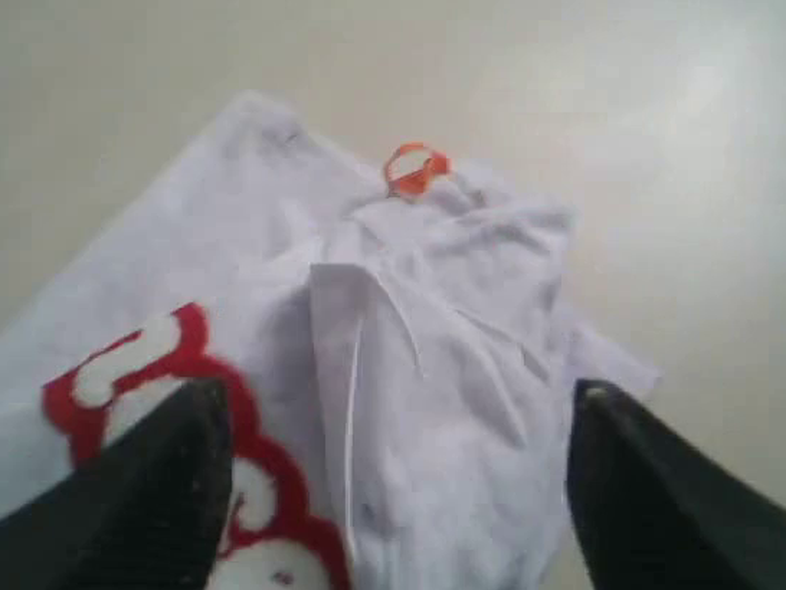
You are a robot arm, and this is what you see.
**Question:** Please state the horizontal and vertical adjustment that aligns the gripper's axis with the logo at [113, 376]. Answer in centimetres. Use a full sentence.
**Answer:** The gripper should go 12 cm to the left and 8 cm down.

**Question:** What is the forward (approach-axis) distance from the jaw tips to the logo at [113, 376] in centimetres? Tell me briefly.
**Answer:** 15 cm more.

